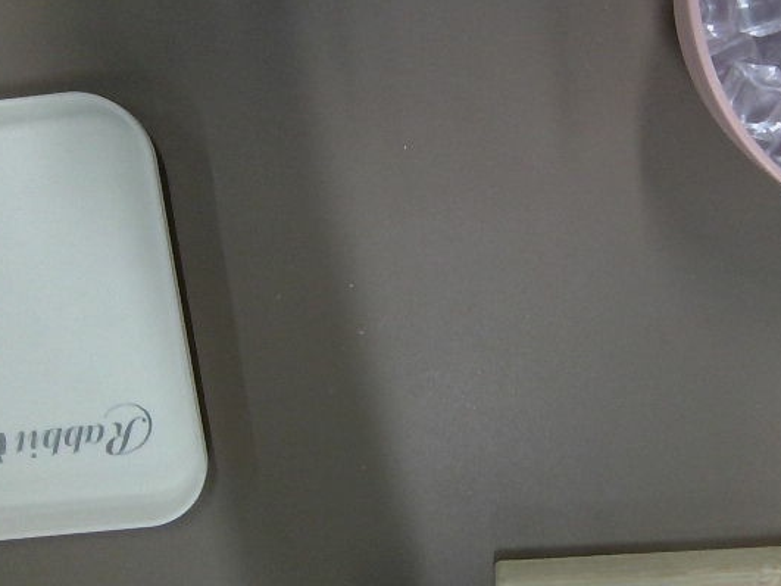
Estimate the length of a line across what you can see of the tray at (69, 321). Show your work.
True size ≈ 23.2 cm
Edge pixels: (94, 96), (94, 532)
Apparent size = 532 - 96 = 436 px
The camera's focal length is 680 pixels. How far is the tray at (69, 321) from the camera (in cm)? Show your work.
Depth = focal length * true size / apparent size = 680 * 23.2 / 436 = 36.2 cm
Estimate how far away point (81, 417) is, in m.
0.360
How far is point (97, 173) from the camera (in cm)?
34.0
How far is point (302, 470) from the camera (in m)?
0.366
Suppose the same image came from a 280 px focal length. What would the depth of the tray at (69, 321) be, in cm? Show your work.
Depth = focal length * true size / apparent size = 280 * 23.2 / 436 = 14.9 cm
